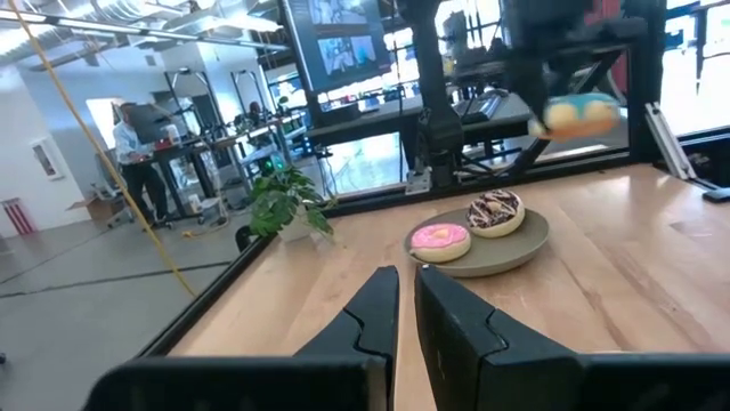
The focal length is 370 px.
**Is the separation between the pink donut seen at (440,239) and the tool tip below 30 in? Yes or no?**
Yes

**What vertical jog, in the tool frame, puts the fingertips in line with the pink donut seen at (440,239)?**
6.1 in down

